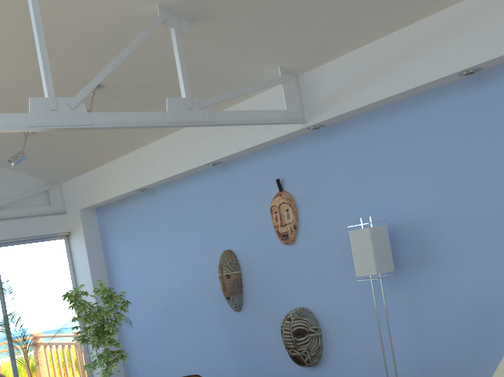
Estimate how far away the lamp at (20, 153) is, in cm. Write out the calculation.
Endpoints: (31, 132), (11, 166)
Actual span ≈ 36.0 cm
Span in the image = √((31 - 11)² + (166 - 132)²) = 39 px
Focal length ≈ 690 px
Distance = focal length × actual span / span in the image = 690 × 36.0 / 39 = 636.9 cm
